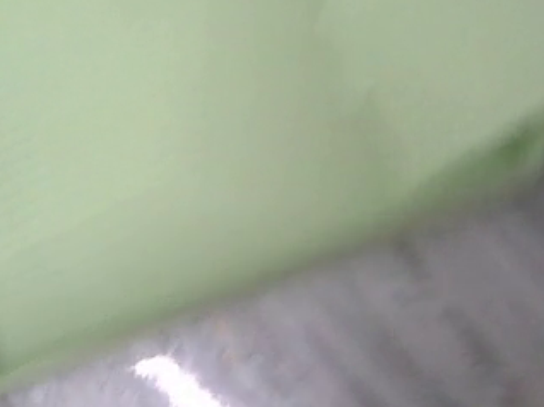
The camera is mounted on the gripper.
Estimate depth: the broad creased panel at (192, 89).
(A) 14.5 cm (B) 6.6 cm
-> A
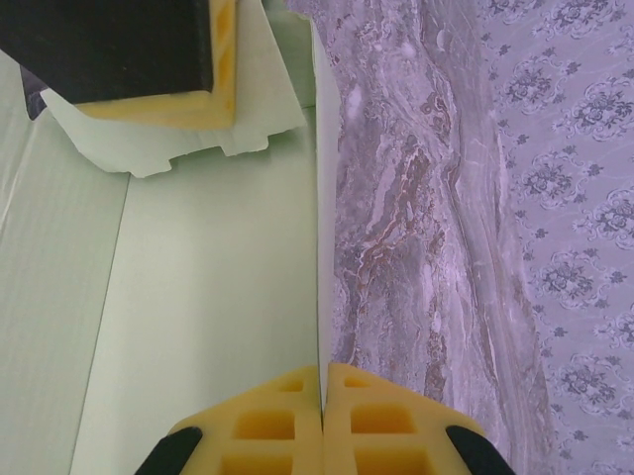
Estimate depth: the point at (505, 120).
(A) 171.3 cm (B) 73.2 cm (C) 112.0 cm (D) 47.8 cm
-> D
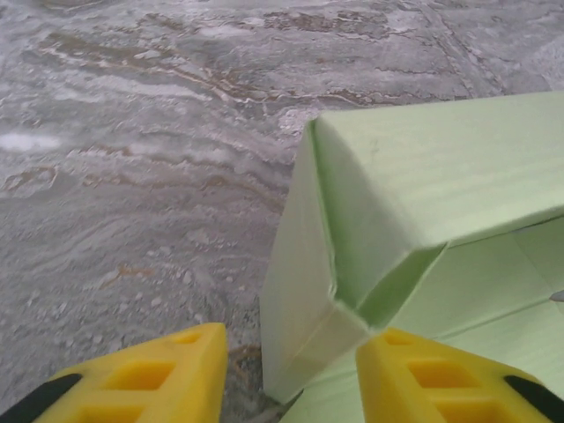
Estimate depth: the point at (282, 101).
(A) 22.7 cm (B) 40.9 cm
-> A
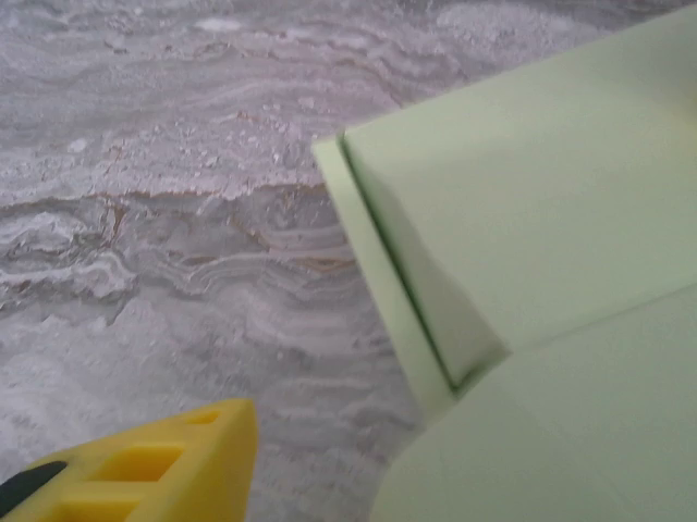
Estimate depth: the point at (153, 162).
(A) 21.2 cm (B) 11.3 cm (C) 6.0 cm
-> A
